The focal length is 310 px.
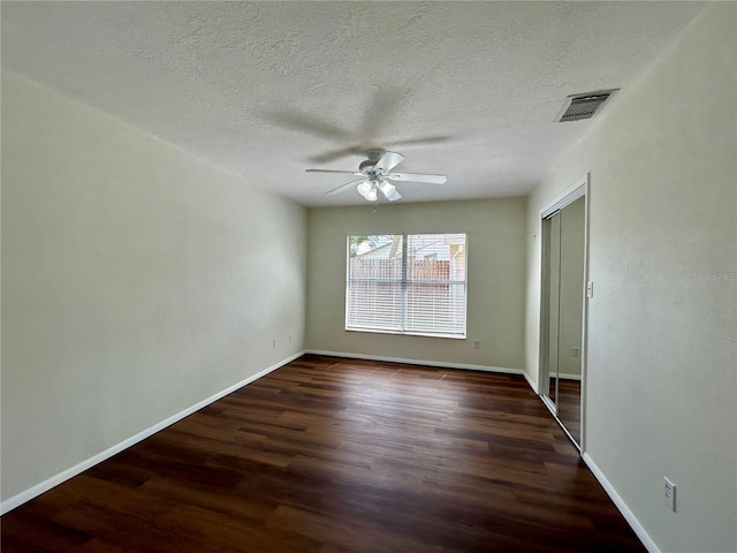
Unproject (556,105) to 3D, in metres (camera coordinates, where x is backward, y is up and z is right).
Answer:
(-1.95, 1.09, 1.20)

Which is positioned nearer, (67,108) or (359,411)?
(67,108)

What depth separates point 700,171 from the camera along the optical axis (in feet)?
4.11

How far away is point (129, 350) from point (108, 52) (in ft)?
6.54

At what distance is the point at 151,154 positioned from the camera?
8.32ft

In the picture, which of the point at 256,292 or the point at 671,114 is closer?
the point at 671,114

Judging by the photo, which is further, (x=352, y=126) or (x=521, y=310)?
(x=521, y=310)

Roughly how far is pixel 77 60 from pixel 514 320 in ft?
15.8

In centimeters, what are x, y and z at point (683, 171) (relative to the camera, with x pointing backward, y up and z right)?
(-134, 46, 138)

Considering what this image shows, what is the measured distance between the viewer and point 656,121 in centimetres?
152

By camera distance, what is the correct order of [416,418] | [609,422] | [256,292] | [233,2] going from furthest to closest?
[256,292] > [416,418] > [609,422] > [233,2]

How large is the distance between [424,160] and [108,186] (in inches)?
101

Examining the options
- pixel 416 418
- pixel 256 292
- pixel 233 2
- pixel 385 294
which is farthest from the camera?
pixel 385 294

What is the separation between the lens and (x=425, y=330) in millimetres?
4758

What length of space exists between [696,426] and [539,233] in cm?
265

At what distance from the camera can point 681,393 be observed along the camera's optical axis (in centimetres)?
134

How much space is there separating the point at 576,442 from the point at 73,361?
3.72m

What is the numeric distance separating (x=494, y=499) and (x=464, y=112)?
2.46m

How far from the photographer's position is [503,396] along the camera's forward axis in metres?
3.46

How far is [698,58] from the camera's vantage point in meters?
1.27

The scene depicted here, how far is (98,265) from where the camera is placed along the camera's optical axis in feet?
7.13

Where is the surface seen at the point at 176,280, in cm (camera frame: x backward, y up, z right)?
(-281, -4, -175)

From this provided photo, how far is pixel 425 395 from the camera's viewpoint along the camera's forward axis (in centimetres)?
348
